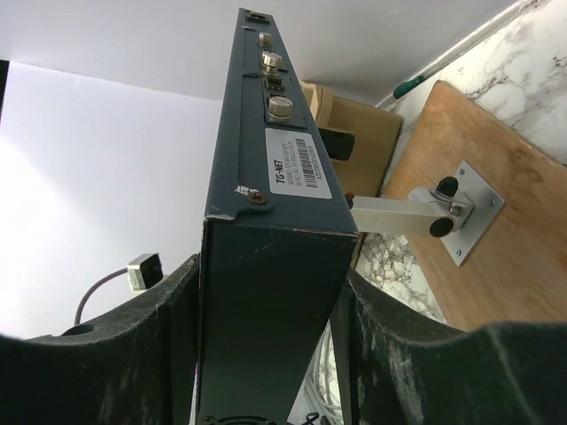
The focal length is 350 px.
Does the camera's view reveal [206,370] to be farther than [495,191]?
No

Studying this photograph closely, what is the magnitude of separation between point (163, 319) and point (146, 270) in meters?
0.427

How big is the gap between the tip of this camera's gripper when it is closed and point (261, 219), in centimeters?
5.8

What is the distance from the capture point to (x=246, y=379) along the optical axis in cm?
13.5

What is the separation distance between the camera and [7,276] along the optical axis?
87.8cm

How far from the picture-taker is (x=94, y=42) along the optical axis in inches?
28.77

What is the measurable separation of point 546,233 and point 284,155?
316 mm

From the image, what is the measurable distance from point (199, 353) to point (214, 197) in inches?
2.42

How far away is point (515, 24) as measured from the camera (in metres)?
0.424

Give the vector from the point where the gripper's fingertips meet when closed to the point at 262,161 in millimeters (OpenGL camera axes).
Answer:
(-2, 38, 29)

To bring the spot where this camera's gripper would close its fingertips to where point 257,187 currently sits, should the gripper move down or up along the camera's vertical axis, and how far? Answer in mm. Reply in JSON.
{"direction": "up", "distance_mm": 28}

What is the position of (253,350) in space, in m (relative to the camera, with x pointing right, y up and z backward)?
(-0.012, -0.048, -0.124)

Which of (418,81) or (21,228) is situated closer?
(418,81)

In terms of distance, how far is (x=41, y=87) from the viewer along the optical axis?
88.3 centimetres

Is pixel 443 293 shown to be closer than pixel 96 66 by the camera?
Yes

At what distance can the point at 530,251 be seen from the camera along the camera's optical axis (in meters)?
0.336

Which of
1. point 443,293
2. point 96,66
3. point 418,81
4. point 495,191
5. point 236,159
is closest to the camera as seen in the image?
point 236,159

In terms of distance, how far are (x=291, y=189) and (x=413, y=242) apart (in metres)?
0.487

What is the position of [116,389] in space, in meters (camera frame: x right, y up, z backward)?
(-0.032, -0.033, -0.065)

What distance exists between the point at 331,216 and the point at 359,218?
0.917ft

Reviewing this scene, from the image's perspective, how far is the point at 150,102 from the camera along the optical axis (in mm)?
942

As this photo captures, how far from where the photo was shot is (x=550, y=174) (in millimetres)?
330

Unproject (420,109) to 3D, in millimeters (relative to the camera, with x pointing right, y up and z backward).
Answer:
(240, 189, -618)

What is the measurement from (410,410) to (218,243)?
0.057 metres

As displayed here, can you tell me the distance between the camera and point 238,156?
11.9cm

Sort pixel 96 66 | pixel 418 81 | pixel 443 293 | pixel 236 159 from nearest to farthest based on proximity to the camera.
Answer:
pixel 236 159 → pixel 443 293 → pixel 418 81 → pixel 96 66

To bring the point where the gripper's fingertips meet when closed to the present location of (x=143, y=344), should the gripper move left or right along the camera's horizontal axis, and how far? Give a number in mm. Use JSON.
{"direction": "left", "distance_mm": 26}
